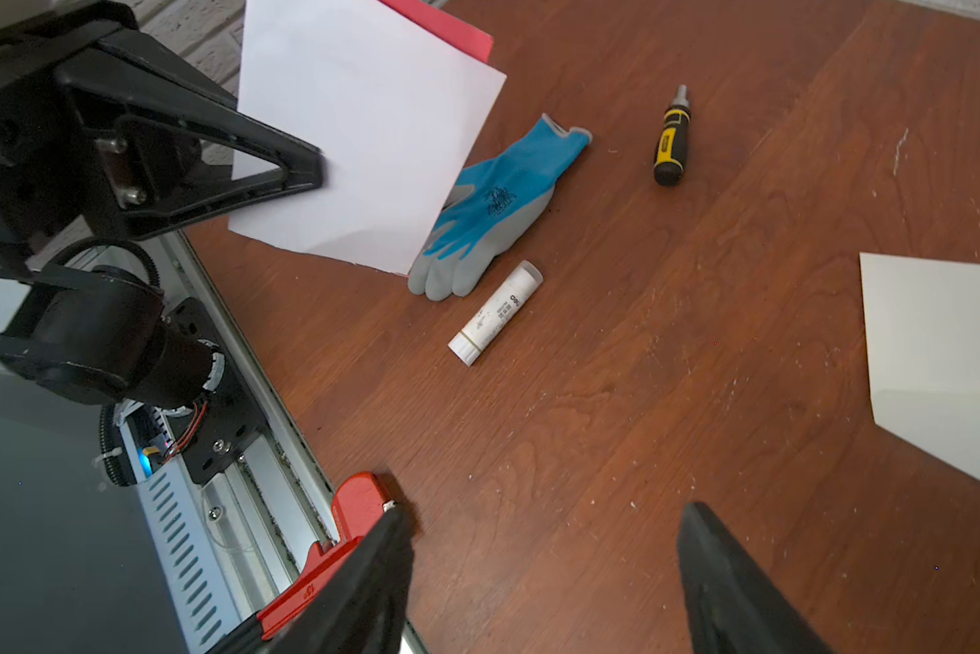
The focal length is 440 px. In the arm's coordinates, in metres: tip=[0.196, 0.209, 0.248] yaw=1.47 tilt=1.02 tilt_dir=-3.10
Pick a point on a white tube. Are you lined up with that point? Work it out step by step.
White tube: pixel (524, 281)
Going straight down, the gripper lands at: (620, 548)
Offset right in the picture ~ -0.064 m
Offset up in the picture ~ 0.189 m
Picture right, in the arm's axes = (cos(yaw), sin(yaw)) = (cos(1.47), sin(1.47)) = (0.101, 0.995)
Picture up, in the arm's axes = (-sin(yaw), cos(yaw)) = (-0.995, 0.101)
Move = offset right * picture right + offset up * picture up = -0.064 * (0.101, 0.995) + 0.189 * (-0.995, 0.101) = (-0.195, -0.045) m
New position = tip + move = (0.196, 0.209) + (-0.195, -0.045) = (0.001, 0.164) m
Distance to move = sqrt((-0.195)**2 + (-0.045)**2) = 0.200 m
Lined up (within 0.02 m)? 0.200 >= 0.02, so no
